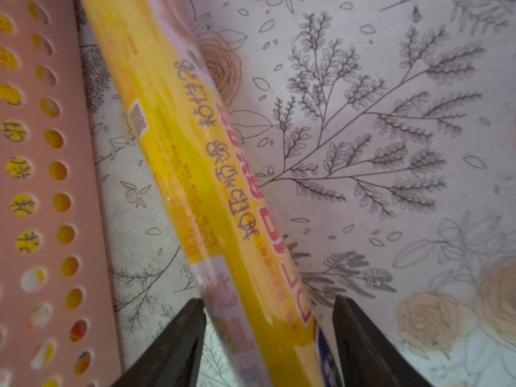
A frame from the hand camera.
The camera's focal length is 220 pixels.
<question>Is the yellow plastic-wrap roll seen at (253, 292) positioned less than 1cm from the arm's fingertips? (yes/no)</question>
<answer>No</answer>
